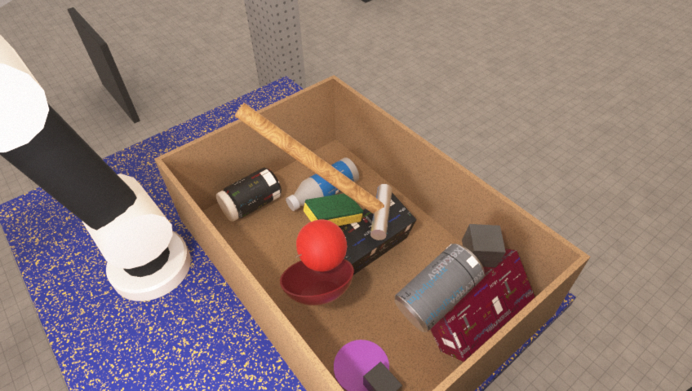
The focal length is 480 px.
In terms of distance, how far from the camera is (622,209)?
1.840 m

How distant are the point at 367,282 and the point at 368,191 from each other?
223 millimetres

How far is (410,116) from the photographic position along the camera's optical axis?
2.250 m

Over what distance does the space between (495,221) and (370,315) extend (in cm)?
26.3

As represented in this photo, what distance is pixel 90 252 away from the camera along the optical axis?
912 millimetres

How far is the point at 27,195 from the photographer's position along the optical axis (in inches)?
40.03

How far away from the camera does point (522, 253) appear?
0.780 m

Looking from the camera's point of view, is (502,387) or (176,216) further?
(502,387)

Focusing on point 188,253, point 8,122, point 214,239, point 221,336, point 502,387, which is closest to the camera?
point 8,122

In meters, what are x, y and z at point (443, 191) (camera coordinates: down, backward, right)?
(-0.008, -0.872, 0.179)

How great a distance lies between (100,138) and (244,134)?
1.579 m

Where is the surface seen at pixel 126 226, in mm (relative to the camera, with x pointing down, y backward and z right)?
(47, -716, -330)

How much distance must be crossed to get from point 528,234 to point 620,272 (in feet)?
3.745

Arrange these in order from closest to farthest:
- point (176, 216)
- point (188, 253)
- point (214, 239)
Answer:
point (214, 239) < point (188, 253) < point (176, 216)

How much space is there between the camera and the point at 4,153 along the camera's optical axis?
1.884 feet

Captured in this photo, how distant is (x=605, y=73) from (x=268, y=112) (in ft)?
7.167

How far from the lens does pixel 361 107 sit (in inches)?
37.70

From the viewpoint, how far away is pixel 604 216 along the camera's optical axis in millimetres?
1820

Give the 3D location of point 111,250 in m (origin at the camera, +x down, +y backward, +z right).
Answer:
(0.084, -0.722, -0.356)

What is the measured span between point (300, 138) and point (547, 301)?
59.7 centimetres

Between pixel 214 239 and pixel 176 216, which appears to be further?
pixel 176 216

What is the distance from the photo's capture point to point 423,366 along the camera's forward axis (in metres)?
0.746

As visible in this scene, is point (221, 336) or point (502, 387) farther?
point (502, 387)
